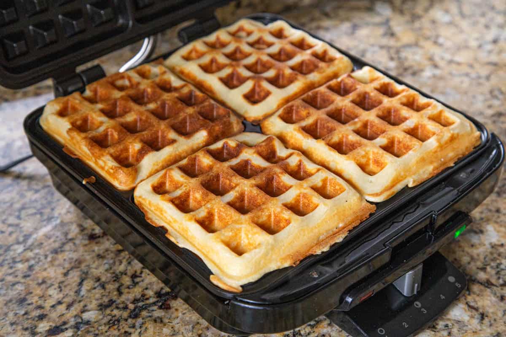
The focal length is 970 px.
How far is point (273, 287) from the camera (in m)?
0.550
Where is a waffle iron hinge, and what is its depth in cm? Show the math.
Position in the image: (76, 80)
Endpoints: (53, 89), (103, 70)
Apparent span = sqrt((103 - 53)^2 + (89 - 70)^2) = 53 px
Physical span ≈ 3.8 cm
Distance = focal length * physical span / apparent span = 970 * 3.8 / 53 = 69.5 cm
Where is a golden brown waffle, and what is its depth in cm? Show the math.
Position in the image: (251, 207)
Endpoints: (135, 203), (372, 211)
Apparent span = sqrt((372 - 135)^2 + (211 - 203)^2) = 237 px
Physical span ≈ 14.4 cm
Distance = focal length * physical span / apparent span = 970 * 14.4 / 237 = 58.9 cm
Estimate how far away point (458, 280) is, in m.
0.626
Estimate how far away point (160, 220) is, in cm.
59.1
